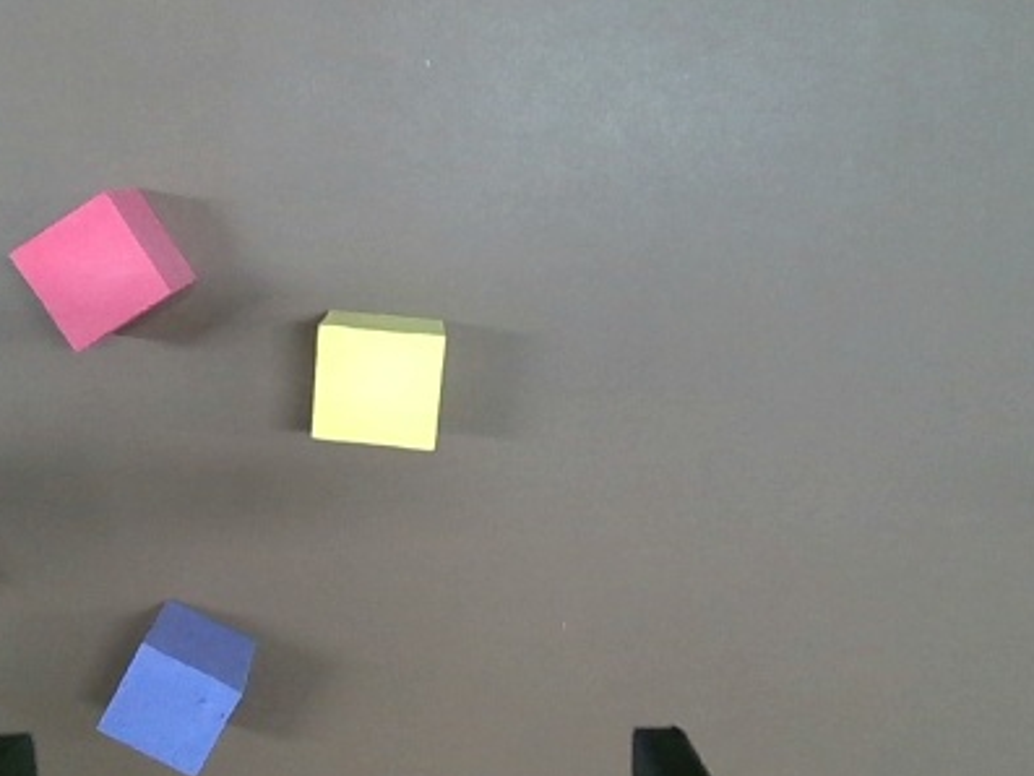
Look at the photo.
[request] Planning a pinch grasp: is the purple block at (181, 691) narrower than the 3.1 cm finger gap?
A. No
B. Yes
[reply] A
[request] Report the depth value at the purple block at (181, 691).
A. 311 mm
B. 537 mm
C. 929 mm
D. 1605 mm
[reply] B
